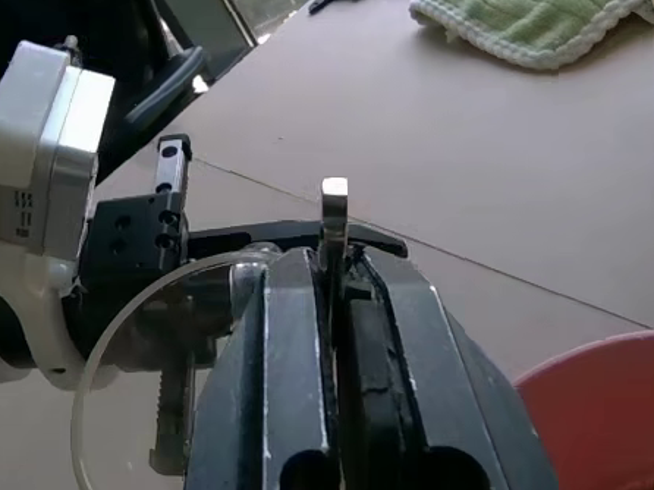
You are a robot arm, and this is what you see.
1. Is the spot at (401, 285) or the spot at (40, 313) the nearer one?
The spot at (401, 285).
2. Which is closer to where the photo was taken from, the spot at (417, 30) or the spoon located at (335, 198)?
The spoon located at (335, 198).
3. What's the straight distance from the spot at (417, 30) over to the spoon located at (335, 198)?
About 0.448 m.
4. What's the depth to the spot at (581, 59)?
About 0.373 m.
